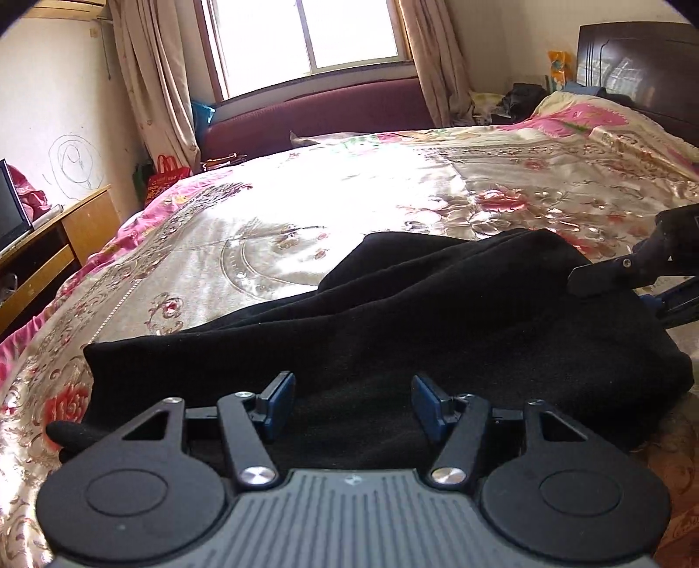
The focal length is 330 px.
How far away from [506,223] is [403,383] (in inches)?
11.76

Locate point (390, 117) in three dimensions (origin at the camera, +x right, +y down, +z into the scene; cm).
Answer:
(25.1, -121.3, 188.1)

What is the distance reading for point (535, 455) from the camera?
6.1cm

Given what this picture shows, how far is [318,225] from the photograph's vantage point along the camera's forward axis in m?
0.421

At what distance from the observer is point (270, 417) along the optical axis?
0.098 metres

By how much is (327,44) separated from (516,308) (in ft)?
8.184

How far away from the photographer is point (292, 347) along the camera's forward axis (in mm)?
192

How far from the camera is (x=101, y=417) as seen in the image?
0.562 feet

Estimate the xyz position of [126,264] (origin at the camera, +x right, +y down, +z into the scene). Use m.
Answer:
(-0.427, -0.074, 0.510)

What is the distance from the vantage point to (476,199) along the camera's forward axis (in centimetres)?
44.9

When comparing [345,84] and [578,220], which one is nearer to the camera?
[578,220]

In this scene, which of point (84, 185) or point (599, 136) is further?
point (84, 185)

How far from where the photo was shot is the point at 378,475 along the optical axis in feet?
0.199

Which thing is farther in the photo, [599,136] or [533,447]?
[599,136]

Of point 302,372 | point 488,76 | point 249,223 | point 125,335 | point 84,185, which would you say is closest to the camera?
point 302,372

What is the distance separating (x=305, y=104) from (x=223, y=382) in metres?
2.153

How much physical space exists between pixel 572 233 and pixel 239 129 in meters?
2.158

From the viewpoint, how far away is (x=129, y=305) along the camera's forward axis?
1.179 ft

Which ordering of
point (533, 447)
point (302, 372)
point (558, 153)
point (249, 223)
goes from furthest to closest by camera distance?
point (558, 153), point (249, 223), point (302, 372), point (533, 447)

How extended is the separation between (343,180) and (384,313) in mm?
493

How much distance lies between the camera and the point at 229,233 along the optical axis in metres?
0.446

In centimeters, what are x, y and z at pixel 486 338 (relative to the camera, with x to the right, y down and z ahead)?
(7.8, 2.0, 17.8)

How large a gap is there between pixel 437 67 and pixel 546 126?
132.2 centimetres
